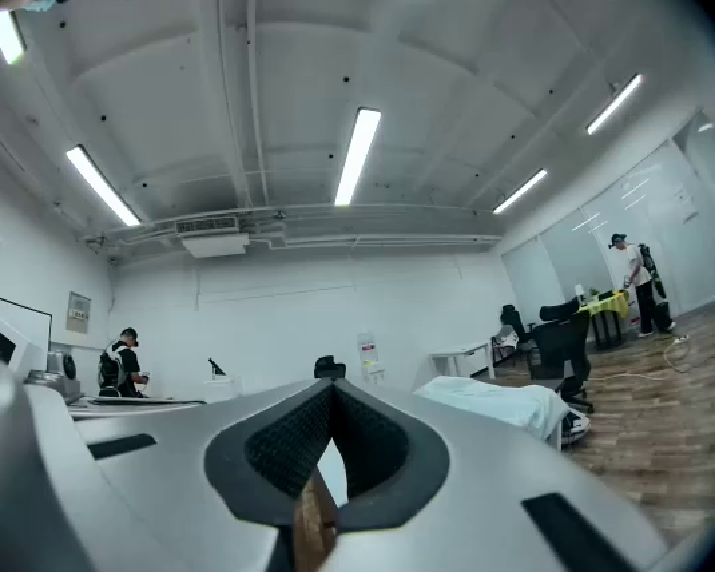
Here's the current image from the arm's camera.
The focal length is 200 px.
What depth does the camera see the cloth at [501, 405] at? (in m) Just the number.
0.76
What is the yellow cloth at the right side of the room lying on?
A table.
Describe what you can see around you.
You are in a white-walled room with long ceiling lights and a wood-look floor, seen past the grey and black jaws of a gripper. One person in dark clothes stands on the left, and another in a light top and cap stands by a table with a yellow cover on the right. There are also black office chairs and a surface draped with a pale blue cloth.
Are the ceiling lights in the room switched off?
No, they're on.
